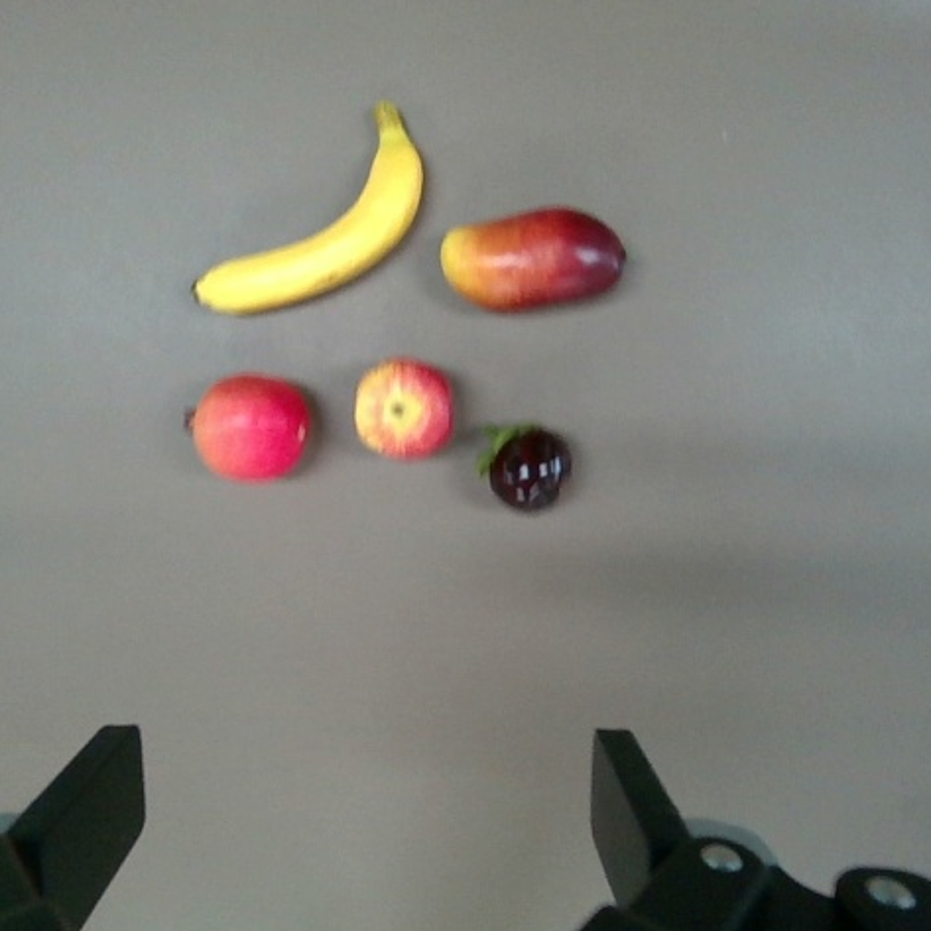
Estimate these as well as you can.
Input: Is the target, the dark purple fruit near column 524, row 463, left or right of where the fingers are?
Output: Right, as far as I can tell.
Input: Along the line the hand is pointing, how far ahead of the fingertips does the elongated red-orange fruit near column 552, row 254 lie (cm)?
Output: That'd be 34.4 centimetres.
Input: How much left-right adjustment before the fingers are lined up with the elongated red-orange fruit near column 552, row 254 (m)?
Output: 0.098 metres to the right, approximately.
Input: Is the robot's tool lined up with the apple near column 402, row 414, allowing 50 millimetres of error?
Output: No.
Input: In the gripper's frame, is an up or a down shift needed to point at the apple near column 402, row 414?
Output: For pointing at the apple near column 402, row 414, the required vertical shift in the gripper's own frame is up.
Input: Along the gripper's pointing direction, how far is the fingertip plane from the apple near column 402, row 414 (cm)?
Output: 35.0 centimetres more.
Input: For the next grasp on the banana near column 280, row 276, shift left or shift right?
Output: Going by the photo, left.
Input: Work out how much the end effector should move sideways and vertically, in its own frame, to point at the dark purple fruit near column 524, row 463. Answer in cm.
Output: Move 8.4 centimetres to the right and 4.3 centimetres up.
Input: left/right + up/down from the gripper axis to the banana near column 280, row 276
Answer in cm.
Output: In the gripper's own frame, pointing the fingers straight at the banana near column 280, row 276 calls for a shift of 8.4 centimetres to the left and 17.1 centimetres up.
